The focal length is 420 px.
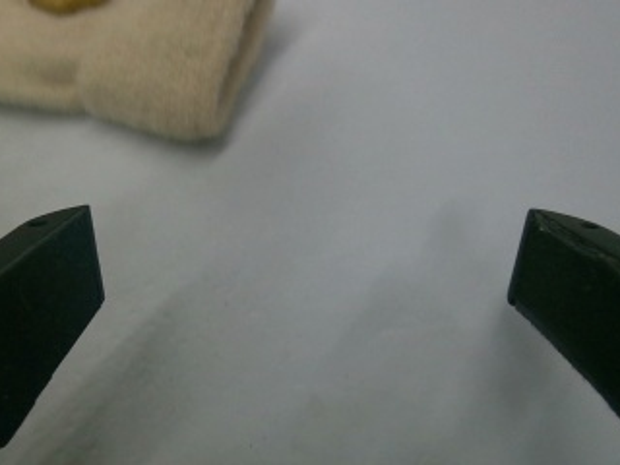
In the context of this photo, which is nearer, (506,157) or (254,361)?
(254,361)

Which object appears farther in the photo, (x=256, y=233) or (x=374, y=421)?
(x=256, y=233)

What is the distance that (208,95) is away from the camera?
4.92 inches

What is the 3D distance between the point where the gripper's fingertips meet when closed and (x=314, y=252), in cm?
1.0

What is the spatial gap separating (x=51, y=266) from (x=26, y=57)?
116mm

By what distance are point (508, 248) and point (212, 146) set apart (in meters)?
0.097

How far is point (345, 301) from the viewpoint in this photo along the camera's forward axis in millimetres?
116

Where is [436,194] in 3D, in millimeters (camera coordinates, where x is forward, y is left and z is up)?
(132, -39, 12)

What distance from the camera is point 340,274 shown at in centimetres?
12.0

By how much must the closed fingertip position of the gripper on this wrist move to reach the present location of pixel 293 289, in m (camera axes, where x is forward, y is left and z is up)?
(0.005, 0.006, -0.010)

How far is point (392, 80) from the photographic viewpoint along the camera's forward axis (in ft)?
0.497

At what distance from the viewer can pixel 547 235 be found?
0.071 m

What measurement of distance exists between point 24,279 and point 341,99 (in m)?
0.118

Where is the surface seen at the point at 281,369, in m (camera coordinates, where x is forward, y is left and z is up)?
(0.108, 0.007, -0.035)

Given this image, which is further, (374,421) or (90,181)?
(90,181)

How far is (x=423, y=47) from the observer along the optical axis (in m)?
0.158

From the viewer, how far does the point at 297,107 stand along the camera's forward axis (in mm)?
146

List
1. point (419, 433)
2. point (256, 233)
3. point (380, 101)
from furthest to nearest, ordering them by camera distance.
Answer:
1. point (380, 101)
2. point (256, 233)
3. point (419, 433)

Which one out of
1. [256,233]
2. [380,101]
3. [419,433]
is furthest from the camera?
[380,101]

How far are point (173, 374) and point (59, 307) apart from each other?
0.052 m

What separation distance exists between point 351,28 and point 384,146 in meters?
0.056

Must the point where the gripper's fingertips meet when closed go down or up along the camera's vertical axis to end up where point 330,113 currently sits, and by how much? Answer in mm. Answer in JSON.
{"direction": "up", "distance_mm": 48}

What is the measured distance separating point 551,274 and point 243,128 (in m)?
0.104

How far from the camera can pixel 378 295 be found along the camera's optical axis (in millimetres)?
117

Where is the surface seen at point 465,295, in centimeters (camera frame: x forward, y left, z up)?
(11.7, -4.2, -1.7)

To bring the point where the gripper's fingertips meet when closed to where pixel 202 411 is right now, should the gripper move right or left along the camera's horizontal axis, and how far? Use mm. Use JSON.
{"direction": "left", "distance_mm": 29}

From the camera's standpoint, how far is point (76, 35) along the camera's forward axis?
13.7 centimetres
